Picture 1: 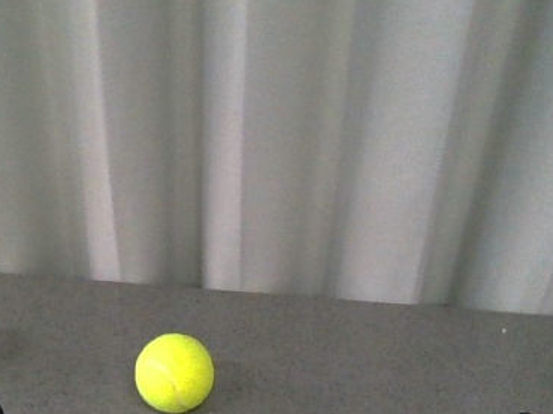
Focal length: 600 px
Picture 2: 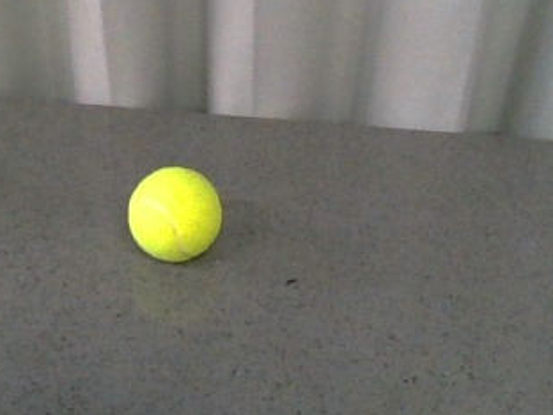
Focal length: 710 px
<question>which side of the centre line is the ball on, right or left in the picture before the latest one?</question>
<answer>Left.</answer>
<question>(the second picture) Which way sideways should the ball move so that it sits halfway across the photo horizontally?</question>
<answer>Right.</answer>
